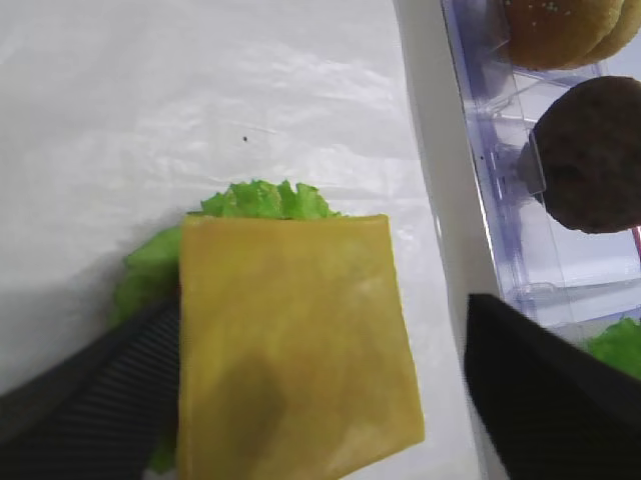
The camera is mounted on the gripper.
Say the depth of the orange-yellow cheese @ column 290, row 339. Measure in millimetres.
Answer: Approximately 153 millimeters
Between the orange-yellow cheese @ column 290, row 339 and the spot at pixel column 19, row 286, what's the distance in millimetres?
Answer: Approximately 89 millimeters
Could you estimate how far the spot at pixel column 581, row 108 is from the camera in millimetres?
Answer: Approximately 286 millimeters
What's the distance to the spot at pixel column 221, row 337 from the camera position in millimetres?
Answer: Approximately 143 millimeters
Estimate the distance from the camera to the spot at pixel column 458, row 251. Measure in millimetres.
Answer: Approximately 262 millimeters
